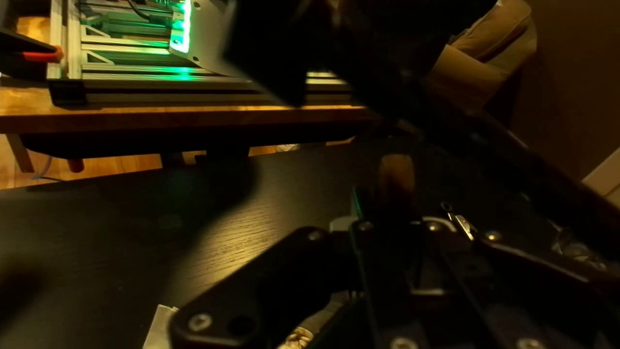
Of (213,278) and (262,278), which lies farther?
(213,278)

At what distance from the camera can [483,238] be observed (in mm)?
120

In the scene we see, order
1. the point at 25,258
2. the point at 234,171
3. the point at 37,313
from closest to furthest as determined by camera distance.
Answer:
the point at 37,313 → the point at 25,258 → the point at 234,171

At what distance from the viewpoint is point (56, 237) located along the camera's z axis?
39.8 centimetres

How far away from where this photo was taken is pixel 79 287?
368 mm

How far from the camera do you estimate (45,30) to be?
1.863 feet

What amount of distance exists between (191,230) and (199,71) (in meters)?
0.25

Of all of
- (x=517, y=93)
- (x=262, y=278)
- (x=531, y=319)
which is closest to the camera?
(x=531, y=319)

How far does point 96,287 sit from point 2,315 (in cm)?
7.6

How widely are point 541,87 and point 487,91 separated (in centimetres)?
55.1

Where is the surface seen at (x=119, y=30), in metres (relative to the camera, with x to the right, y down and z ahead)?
(-0.309, -0.233, 0.570)

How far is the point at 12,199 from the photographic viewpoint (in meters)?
0.42

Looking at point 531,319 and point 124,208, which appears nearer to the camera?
point 531,319

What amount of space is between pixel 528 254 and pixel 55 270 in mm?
434

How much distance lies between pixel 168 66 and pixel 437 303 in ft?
1.78

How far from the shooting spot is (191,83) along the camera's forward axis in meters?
0.53

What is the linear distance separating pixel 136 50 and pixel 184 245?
12.37 inches

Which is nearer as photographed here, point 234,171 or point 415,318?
point 415,318

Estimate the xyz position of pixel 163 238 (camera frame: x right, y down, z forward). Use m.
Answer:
(-0.181, 0.076, 0.433)

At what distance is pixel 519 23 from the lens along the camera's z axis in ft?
5.15

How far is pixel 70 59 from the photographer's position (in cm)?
47.8

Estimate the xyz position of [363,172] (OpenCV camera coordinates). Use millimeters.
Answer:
(89, -6, 627)

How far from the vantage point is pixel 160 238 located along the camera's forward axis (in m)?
0.43
